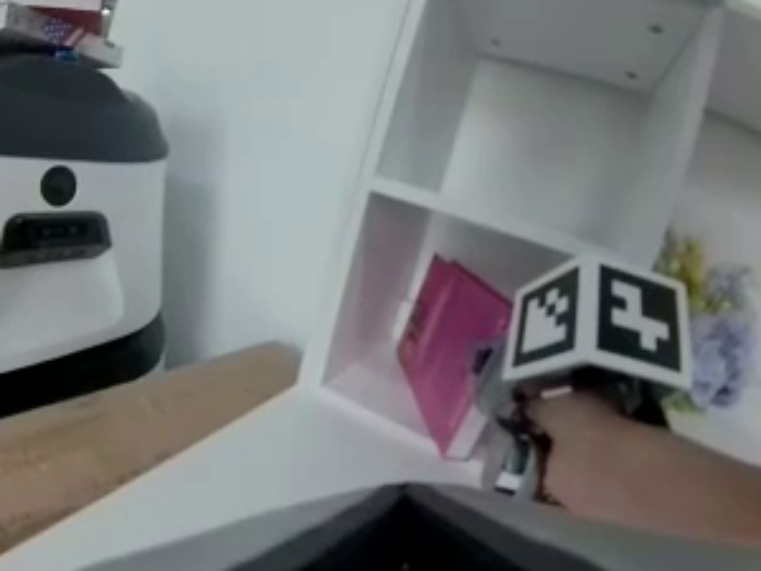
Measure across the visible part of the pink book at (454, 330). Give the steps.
Actual size ≈ 19.2 cm
Endpoints: (430, 433), (468, 272)
Size in the image = sqrt((468 - 430)^2 + (433 - 272)^2) = 165 px
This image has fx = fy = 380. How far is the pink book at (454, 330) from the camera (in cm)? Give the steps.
Depth = focal length * actual size / size in the image = 380 * 19.2 / 165 = 44.2 cm
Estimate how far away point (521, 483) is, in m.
0.224
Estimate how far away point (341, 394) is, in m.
0.429
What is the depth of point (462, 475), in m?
0.380
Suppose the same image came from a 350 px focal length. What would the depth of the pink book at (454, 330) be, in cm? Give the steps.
Depth = focal length * actual size / size in the image = 350 * 19.2 / 165 = 40.7 cm
